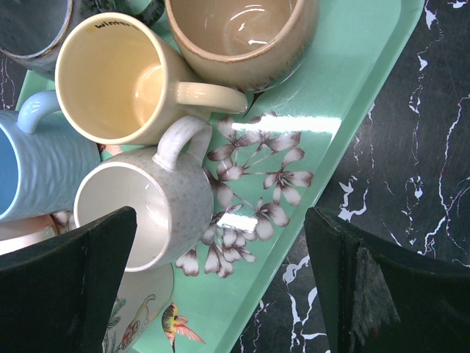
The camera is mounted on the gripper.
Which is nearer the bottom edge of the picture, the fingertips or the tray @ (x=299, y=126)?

the fingertips

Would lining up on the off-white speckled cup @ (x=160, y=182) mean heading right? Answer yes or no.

no

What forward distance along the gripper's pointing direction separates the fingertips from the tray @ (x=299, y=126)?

11.1 cm

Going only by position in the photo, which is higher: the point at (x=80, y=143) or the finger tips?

the point at (x=80, y=143)

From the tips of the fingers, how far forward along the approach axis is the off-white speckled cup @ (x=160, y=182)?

3.8 cm

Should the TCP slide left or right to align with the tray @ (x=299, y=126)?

right

